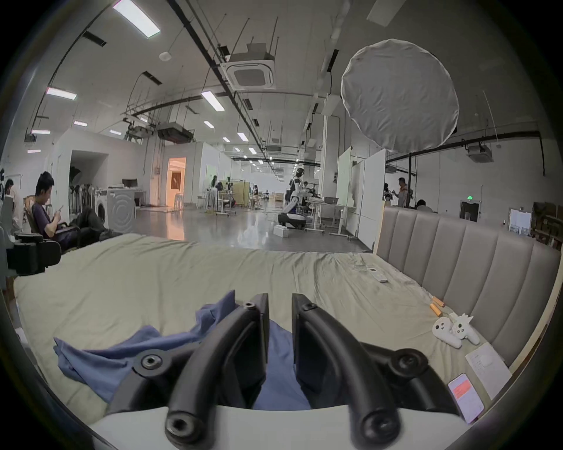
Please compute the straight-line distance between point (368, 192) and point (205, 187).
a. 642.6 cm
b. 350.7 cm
a

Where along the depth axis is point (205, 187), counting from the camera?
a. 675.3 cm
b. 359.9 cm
a

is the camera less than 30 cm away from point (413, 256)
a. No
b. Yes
a

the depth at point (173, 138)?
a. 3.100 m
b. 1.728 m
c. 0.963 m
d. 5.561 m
d

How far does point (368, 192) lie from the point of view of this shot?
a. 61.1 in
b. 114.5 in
b

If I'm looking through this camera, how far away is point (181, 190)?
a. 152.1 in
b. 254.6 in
b

